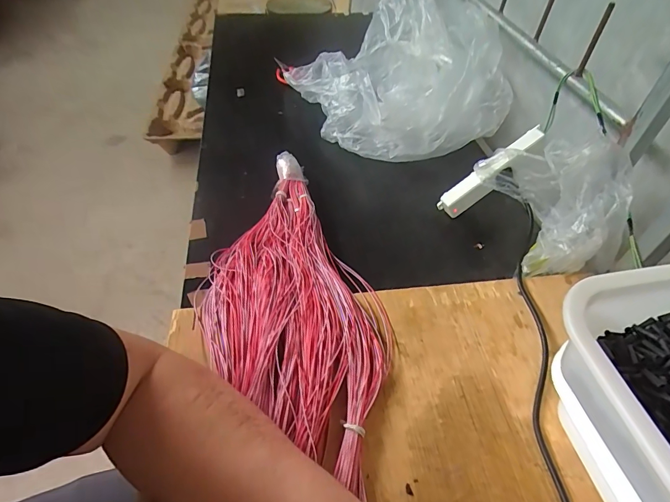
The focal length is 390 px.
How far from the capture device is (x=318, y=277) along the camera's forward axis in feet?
1.714

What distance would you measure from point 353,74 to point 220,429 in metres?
0.666

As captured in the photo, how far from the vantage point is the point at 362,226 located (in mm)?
736

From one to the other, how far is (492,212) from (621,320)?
0.389m

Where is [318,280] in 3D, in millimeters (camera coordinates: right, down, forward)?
(-22, 39, 518)

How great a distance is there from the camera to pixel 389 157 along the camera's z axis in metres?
0.772

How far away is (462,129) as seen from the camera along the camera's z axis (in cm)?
74.7

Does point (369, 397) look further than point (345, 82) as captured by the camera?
No

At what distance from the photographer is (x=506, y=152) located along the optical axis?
0.616 meters

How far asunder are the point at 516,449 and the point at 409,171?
20.56 inches

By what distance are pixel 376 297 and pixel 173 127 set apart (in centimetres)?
175.4

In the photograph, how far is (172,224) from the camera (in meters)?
1.447

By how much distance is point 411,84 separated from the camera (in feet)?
2.643

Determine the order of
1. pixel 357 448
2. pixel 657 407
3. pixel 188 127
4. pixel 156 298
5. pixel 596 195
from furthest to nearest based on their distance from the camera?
pixel 188 127, pixel 156 298, pixel 596 195, pixel 357 448, pixel 657 407

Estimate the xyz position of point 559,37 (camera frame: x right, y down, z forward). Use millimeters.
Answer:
(398, -377, 682)

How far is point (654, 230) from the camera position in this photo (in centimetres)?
45.3

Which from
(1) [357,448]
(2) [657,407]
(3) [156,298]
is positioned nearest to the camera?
(2) [657,407]

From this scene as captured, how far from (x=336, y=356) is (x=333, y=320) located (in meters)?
0.047

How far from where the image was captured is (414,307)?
497 millimetres

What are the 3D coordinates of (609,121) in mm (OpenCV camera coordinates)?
(368, -174, 517)

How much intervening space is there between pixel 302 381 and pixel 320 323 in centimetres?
7.0

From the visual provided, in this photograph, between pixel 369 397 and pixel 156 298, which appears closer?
pixel 369 397

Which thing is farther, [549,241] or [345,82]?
[345,82]
